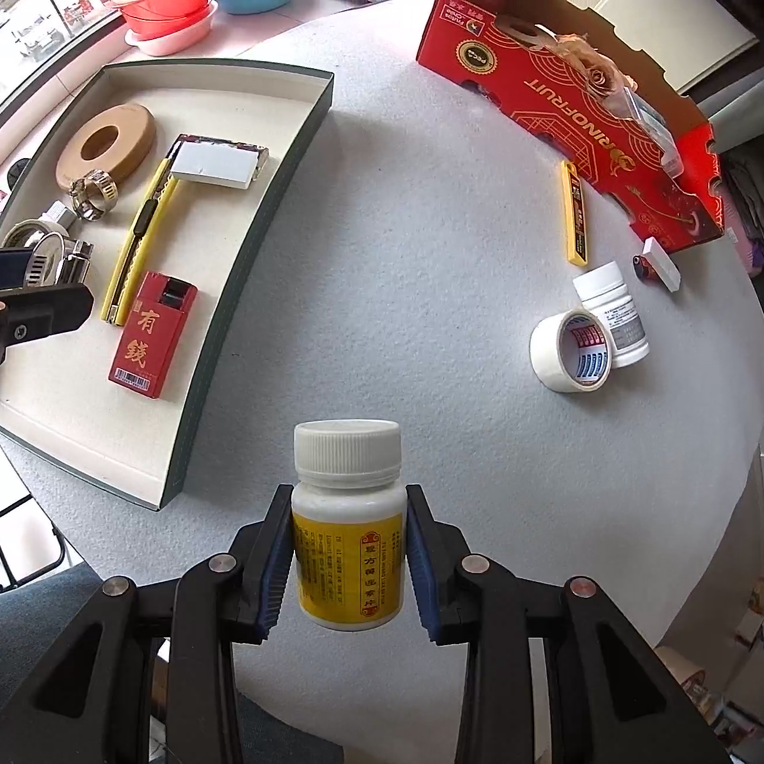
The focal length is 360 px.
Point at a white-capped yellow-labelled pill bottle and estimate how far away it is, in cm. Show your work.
Pixel: (351, 499)
Endpoints: (293, 525), (405, 525)
Size in the image = 405 - 293 = 112 px
Actual size ≈ 3.1 cm
Depth = focal length * actual size / size in the image = 360 * 3.1 / 112 = 10.0 cm
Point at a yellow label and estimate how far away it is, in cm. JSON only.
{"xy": [351, 563], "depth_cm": 9.0}
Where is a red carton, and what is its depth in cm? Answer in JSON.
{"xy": [155, 322], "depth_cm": 17.7}
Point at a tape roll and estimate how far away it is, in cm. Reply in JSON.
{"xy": [569, 348], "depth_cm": 22.0}
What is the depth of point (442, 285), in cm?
20.9
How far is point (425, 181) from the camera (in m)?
0.208
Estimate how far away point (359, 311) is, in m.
0.205
